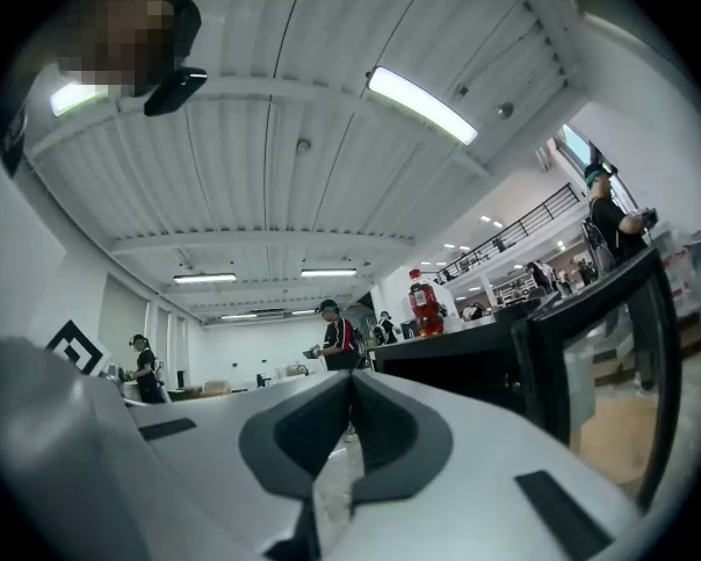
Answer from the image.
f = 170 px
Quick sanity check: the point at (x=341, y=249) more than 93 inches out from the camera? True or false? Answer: true
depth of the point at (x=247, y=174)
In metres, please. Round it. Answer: approx. 1.54 metres
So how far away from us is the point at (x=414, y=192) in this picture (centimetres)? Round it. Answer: approx. 230 centimetres
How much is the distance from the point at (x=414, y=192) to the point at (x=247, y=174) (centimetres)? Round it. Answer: approx. 216 centimetres
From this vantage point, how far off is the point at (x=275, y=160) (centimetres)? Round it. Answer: approx. 150 centimetres
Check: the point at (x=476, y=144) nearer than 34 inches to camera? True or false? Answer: false
